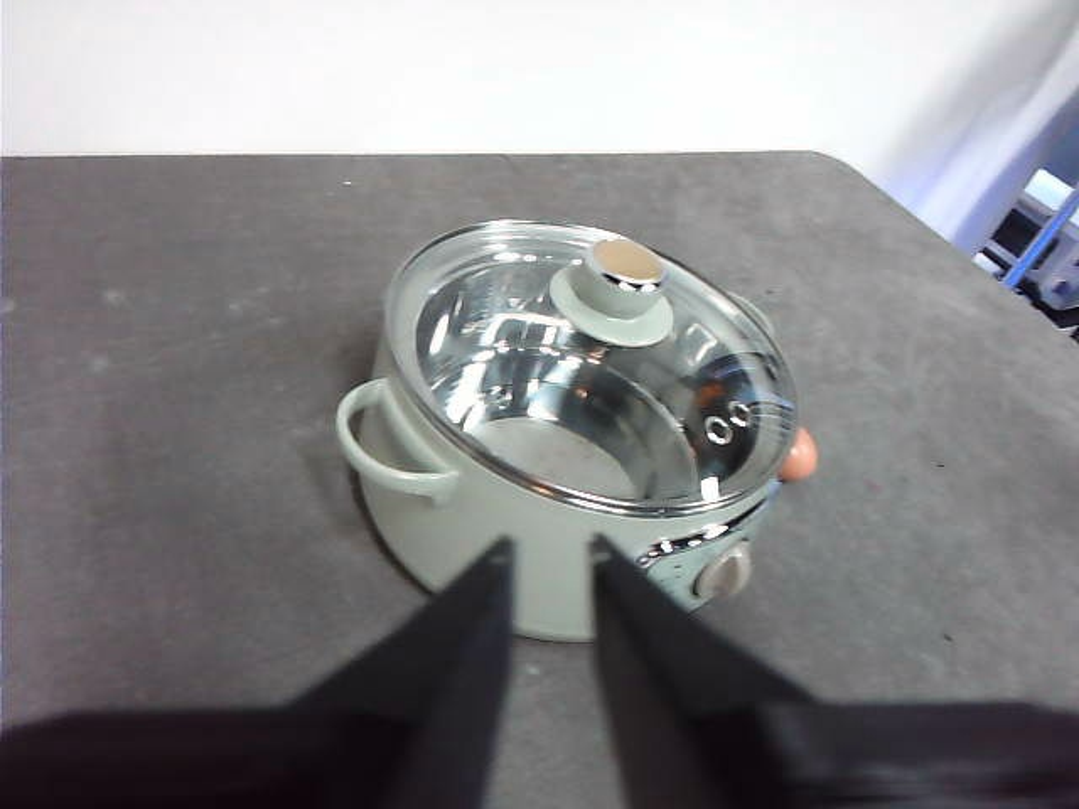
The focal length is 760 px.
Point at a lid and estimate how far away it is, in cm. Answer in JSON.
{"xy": [597, 375], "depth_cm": 54.5}
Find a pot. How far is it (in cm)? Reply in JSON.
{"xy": [567, 391], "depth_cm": 55.5}
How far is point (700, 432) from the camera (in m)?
0.51
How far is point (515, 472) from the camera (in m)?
0.34
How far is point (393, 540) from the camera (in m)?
0.42
